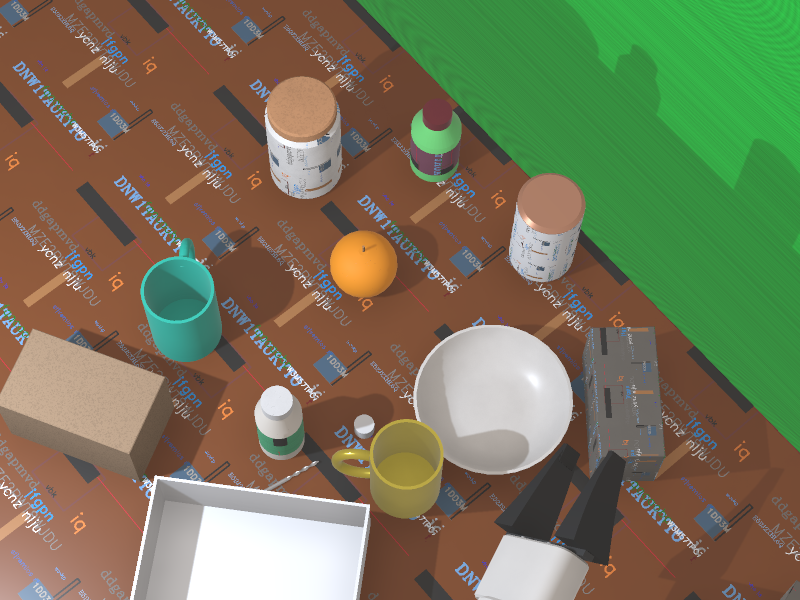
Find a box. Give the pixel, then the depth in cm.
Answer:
[624, 400], 170.2 cm

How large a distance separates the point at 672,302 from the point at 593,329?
729mm

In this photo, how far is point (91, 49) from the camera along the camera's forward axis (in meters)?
1.935

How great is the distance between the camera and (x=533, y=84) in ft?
7.734

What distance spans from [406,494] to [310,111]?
38.6 centimetres

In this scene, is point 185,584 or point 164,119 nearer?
point 185,584

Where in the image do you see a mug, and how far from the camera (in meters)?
(401,465), 1.750 meters

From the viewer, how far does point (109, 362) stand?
5.577 ft

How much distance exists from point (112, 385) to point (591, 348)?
1.498 ft

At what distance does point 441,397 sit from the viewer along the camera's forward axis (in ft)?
5.819

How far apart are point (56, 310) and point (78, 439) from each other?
0.181 meters

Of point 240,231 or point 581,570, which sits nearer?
point 581,570

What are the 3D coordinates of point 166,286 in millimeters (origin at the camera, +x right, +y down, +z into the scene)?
(-230, -13, 1776)

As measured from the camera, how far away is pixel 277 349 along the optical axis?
1801 mm

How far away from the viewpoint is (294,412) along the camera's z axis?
168.2cm

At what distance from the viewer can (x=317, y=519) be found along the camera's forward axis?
172.2 centimetres

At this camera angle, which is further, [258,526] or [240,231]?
[240,231]

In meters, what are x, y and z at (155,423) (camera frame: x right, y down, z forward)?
(-0.234, 0.118, 1.721)

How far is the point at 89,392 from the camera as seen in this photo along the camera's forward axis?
168.8 centimetres
